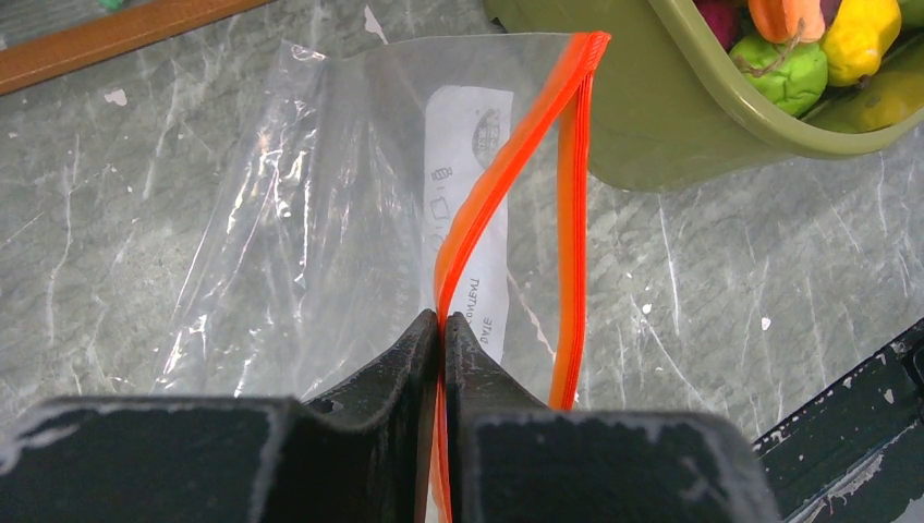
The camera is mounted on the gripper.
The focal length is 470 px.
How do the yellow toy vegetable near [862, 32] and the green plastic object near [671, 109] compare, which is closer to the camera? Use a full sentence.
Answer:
Depth-wise, of the yellow toy vegetable near [862, 32] and the green plastic object near [671, 109], the nearer is the green plastic object.
